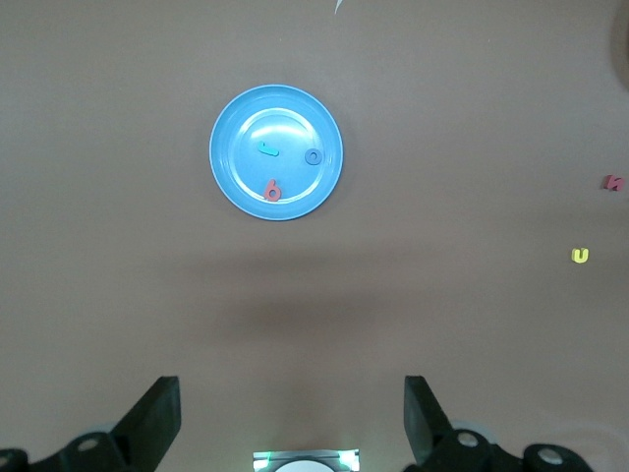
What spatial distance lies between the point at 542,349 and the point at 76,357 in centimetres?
81.0

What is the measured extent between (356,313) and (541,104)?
17.37 inches

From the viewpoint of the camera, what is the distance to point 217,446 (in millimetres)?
686

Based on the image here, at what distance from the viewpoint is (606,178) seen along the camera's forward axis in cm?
61.5

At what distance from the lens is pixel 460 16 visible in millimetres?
558

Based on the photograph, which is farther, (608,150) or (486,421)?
(486,421)

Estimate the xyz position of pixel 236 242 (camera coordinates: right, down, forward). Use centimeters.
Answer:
(-13.0, 0.3, 61.2)

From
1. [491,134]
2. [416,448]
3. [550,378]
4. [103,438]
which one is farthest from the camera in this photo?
[550,378]

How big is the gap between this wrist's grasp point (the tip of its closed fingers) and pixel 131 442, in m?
0.068

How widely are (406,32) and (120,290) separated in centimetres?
60.2

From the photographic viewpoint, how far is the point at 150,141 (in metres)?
0.576

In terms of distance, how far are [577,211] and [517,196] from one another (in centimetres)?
10.8

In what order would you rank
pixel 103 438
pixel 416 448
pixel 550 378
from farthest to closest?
pixel 550 378 > pixel 416 448 > pixel 103 438

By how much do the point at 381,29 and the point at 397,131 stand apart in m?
0.147

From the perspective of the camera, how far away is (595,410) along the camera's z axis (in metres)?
0.701

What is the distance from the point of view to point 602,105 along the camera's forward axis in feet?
1.944

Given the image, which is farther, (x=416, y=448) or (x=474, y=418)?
(x=474, y=418)

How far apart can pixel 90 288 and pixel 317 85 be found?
1.598 feet

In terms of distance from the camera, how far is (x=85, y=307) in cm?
62.4

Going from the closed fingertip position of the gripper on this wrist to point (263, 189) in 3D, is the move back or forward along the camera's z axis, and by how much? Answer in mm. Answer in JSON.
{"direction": "forward", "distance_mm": 425}

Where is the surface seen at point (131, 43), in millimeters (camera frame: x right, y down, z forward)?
(-271, -285, 548)

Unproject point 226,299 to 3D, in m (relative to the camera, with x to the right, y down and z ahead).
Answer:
(-0.151, 0.098, 0.630)

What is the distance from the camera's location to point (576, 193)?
24.35 inches

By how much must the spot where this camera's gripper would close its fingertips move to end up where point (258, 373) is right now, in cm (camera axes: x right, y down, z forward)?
(-9.1, 16.8, 49.5)

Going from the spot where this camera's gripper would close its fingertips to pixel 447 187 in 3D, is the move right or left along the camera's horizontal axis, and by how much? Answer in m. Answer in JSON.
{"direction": "right", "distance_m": 0.218}

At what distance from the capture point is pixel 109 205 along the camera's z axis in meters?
0.593

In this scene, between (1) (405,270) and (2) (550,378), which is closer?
(1) (405,270)
